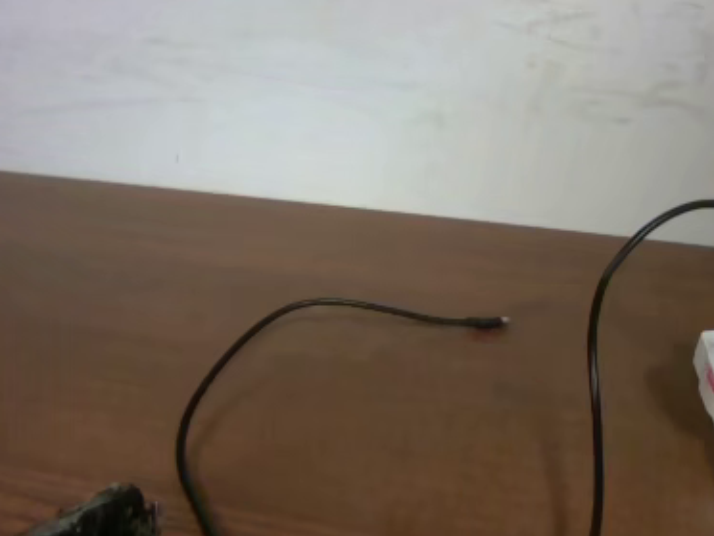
**Question:** Compare the depth of the spot at (54, 352) and the spot at (386, 273); which is closer to the camera?
A. the spot at (54, 352)
B. the spot at (386, 273)
**Answer:** A.

**Question:** Tell me the distance from the viewpoint to the spot at (691, 194).
A. 55 cm
B. 34 cm
**Answer:** A.

**Question:** Camera distance of the spot at (10, 452)?
A. 19 cm
B. 35 cm
C. 64 cm
**Answer:** B.

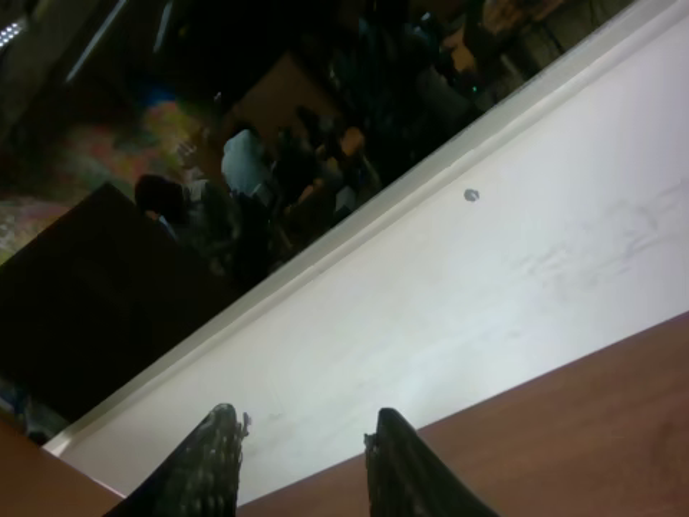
**Question:** Compare the depth of the spot at (0, 206) and the spot at (511, 310); which is closer to the camera?
A. the spot at (0, 206)
B. the spot at (511, 310)
**Answer:** B.

**Question:** Tell me the distance from the viewpoint to the spot at (415, 267).
A. 128 cm
B. 36 cm
C. 68 cm
D. 243 cm
**Answer:** C.

**Question:** Camera distance of the spot at (172, 376)?
A. 84 cm
B. 271 cm
C. 151 cm
**Answer:** A.

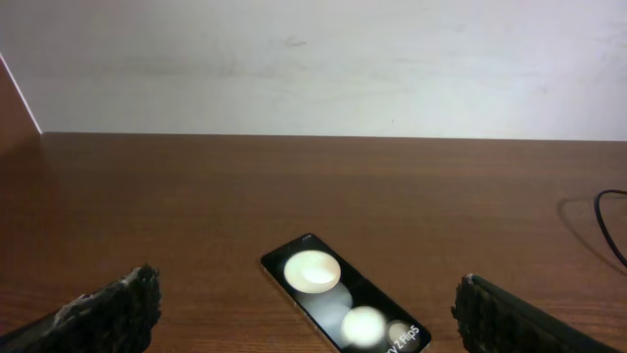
**Question:** Compare the depth of the spot at (463, 248) and the spot at (605, 90); which is closer to the camera?
A. the spot at (605, 90)
B. the spot at (463, 248)
**Answer:** B.

**Question:** Tell me the distance from the viewpoint to the spot at (459, 200).
A. 96 cm
B. 44 cm
**Answer:** B.

**Question:** Camera distance of the spot at (436, 30)?
A. 81 cm
B. 53 cm
**Answer:** B.

